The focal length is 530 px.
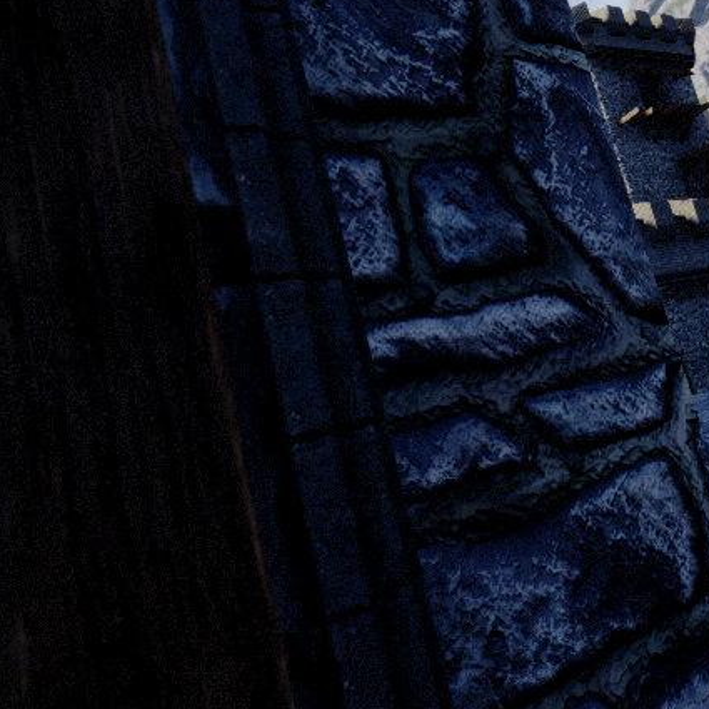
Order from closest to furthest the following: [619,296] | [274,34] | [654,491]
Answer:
1. [274,34]
2. [654,491]
3. [619,296]

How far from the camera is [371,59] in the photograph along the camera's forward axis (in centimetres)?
124

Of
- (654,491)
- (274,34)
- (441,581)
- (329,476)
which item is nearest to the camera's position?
(329,476)

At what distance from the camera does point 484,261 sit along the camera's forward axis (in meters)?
1.24

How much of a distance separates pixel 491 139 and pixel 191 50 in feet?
2.90

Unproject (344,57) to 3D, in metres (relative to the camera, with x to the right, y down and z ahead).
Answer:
(-0.02, -0.69, 1.21)

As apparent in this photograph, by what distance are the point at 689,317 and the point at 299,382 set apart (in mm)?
28791

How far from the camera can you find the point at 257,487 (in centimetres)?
58

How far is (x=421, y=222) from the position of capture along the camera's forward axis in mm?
1201

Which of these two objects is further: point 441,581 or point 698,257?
point 698,257

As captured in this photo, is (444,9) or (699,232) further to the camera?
(699,232)

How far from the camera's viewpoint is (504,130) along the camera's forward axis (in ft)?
4.41

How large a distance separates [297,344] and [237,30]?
0.39m

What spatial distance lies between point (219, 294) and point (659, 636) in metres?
1.27

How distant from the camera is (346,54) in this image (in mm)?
1218

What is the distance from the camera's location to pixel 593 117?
1.49 metres

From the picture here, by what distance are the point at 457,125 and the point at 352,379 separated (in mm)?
925

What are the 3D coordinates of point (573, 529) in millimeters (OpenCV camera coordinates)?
(492, 393, 1185)

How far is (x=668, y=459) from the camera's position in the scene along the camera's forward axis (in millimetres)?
1323

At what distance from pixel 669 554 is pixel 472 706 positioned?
614 millimetres

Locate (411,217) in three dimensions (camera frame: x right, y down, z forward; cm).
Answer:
(13, -31, 119)

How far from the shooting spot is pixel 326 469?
581mm

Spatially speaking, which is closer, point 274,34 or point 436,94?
point 274,34
